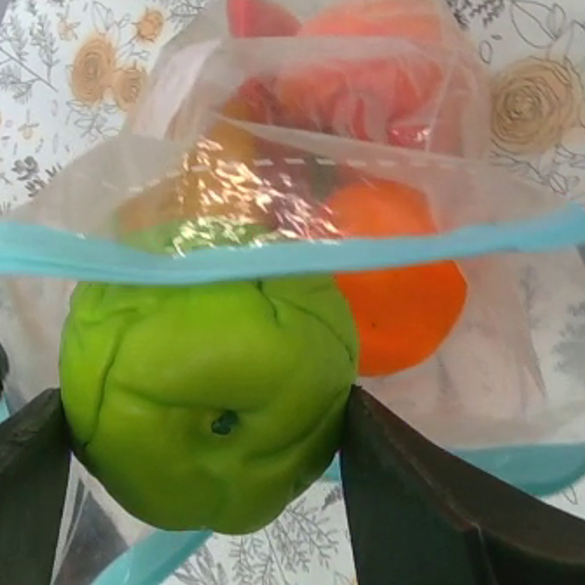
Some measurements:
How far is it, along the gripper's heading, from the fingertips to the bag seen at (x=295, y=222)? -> 2.4cm
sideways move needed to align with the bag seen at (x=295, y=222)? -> right 1.8cm
